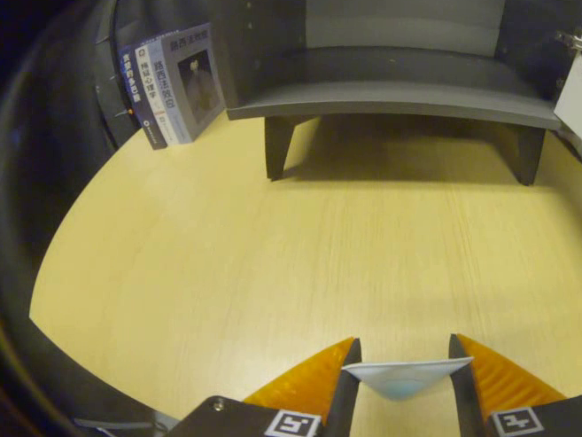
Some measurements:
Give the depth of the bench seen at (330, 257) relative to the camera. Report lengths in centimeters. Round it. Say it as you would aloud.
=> twenty-eight centimetres
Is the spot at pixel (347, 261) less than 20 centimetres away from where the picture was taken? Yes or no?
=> no
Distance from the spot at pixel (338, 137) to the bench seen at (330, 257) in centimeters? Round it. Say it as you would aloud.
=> twenty-three centimetres
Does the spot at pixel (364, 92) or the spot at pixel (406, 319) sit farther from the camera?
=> the spot at pixel (364, 92)
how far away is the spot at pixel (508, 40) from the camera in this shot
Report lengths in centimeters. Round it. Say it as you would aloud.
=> twenty-nine centimetres
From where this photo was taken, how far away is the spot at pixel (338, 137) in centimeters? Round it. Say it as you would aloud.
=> forty-one centimetres
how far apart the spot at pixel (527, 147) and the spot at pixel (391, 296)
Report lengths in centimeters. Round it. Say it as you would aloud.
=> twenty-six centimetres
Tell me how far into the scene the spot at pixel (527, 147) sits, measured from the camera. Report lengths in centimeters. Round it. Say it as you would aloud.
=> twenty-five centimetres
